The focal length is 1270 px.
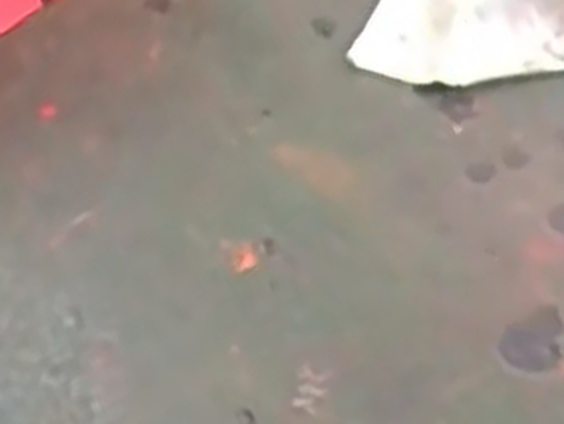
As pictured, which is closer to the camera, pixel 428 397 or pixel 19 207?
pixel 428 397

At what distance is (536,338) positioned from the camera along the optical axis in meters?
0.414

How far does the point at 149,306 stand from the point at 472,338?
10.5cm

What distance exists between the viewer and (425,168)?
1.501 ft

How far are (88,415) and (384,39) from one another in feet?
0.635

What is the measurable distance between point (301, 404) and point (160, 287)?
6.5 centimetres

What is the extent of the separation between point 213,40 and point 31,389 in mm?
174

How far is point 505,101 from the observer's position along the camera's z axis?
484 mm

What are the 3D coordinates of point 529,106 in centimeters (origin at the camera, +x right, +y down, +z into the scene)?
(9.2, -3.9, 48.2)

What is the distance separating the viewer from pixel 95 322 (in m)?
0.415

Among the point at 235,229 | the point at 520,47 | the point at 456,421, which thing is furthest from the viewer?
the point at 520,47

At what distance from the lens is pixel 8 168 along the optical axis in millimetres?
455

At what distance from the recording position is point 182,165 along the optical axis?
46.0 centimetres

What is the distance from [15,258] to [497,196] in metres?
0.169

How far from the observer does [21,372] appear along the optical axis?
399 mm

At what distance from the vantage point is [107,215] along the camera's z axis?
44.5 cm

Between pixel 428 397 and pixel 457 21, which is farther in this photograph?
pixel 457 21

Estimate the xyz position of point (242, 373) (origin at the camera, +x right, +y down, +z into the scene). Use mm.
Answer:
(-13, 51, 403)

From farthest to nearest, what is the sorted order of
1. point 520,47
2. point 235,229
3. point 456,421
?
point 520,47
point 235,229
point 456,421

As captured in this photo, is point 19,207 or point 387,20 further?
point 387,20

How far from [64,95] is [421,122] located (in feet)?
0.441

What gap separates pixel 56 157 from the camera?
45.8 centimetres

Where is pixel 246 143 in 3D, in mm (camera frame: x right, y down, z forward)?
(-13, -25, 466)
